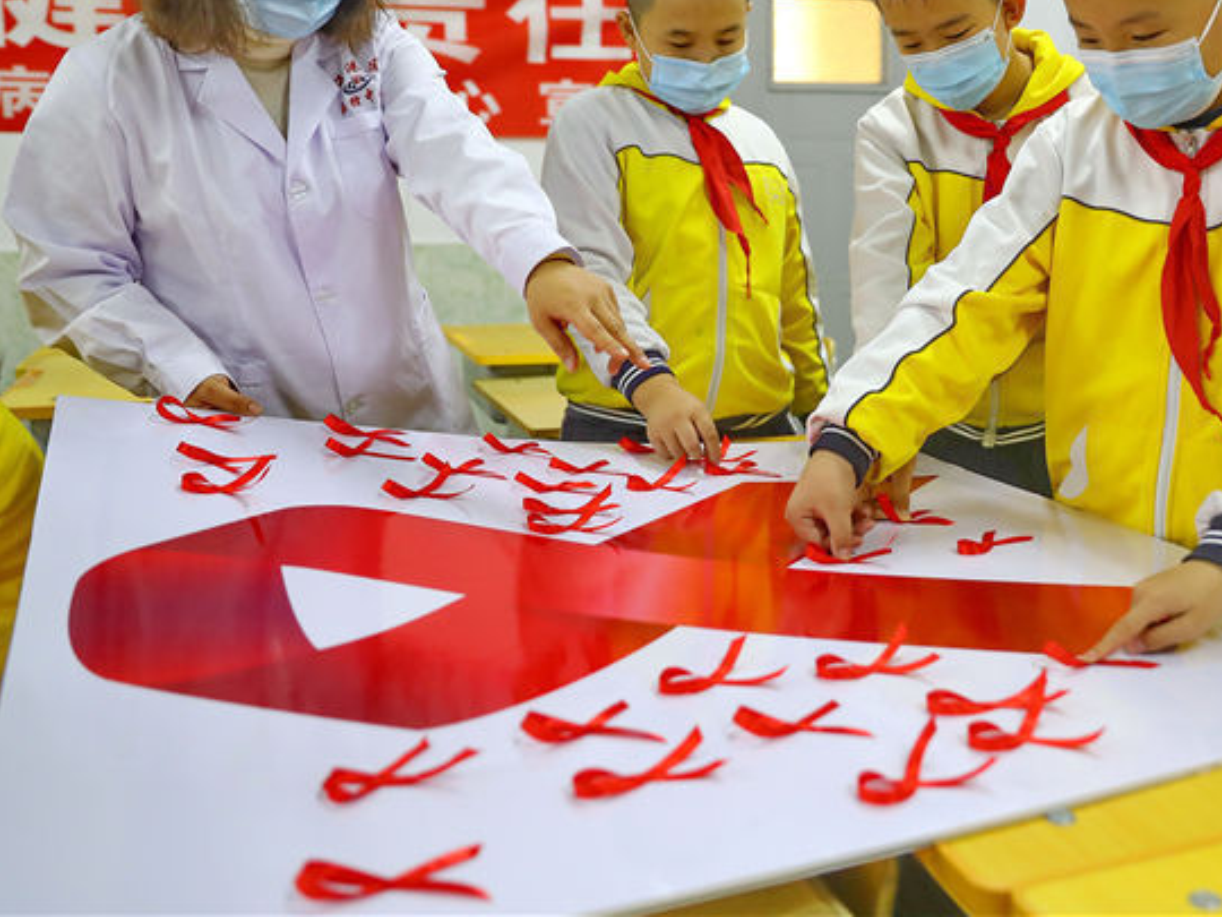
Q1. Camera-to-blue face mask near (1157, 78) range? A rough figure will do.
A1. approx. 1.6 m

Q2. How far into the scene is the boy wearing light blue mask near (1157, 236), counting from the camera? A rough figure will do.
A2. approx. 1.6 m

Q3. Which is closer to where the photo was taken from, the large red ribbon symbol or the white lab coat?
A3. the large red ribbon symbol

Q4. Estimate the distance from the camera to the surface at (1128, 315). A rough figure will do.
A4. approx. 1.6 m

Q5. depth of the surface at (1214, 100)
A rough figure will do.
A5. approx. 1.6 m

